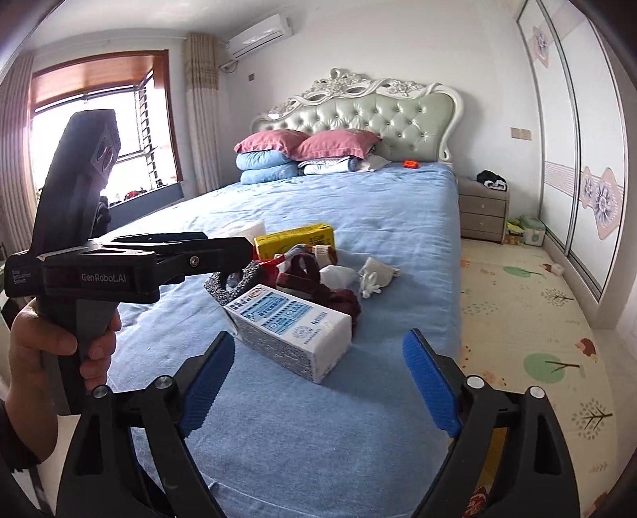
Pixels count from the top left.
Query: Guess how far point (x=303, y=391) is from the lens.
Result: 0.6 feet.
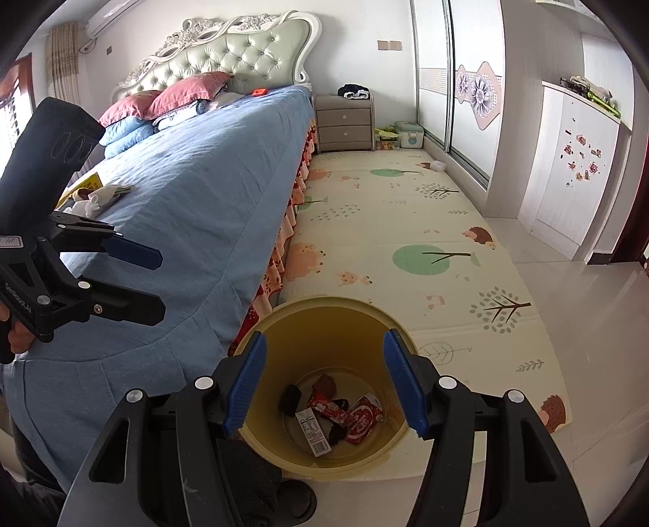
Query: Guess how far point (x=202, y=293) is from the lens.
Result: 1.1 feet.
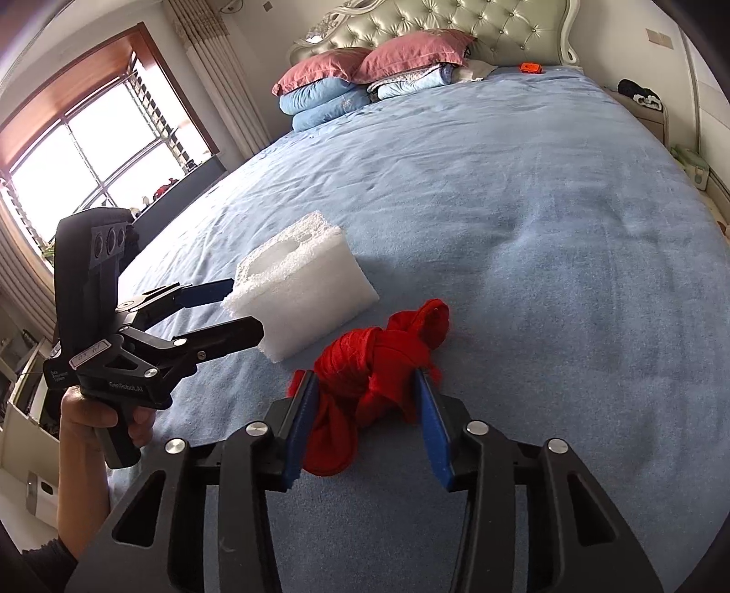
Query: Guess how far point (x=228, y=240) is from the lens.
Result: 1.5 feet.
